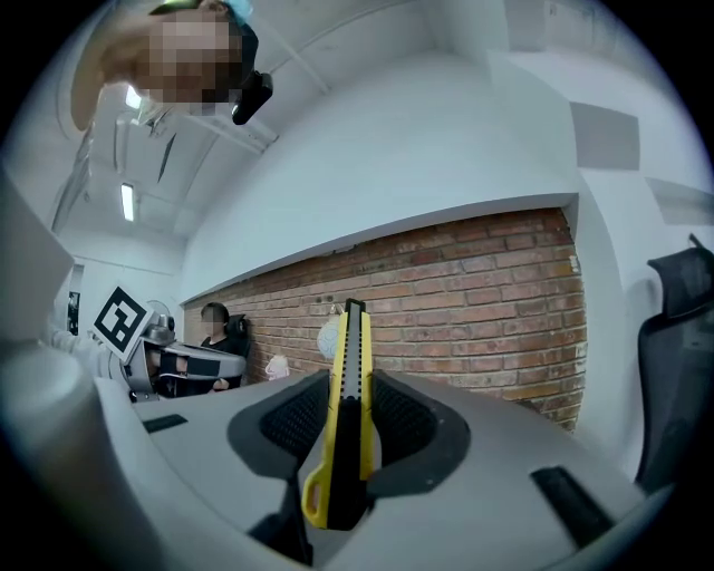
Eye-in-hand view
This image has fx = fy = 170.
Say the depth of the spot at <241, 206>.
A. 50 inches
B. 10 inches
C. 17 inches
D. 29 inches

A. 50 inches

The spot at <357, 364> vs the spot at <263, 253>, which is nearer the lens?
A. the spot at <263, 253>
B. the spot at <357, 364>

B. the spot at <357, 364>

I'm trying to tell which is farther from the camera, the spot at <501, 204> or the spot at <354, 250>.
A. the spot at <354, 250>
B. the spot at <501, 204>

A. the spot at <354, 250>

